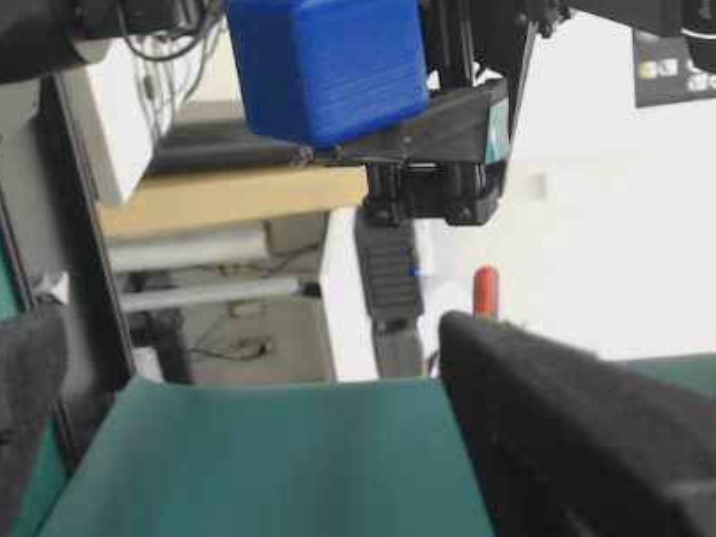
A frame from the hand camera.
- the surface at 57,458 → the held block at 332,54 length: 0.58 m
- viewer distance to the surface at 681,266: 2.17 m
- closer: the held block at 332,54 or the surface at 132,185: the held block at 332,54
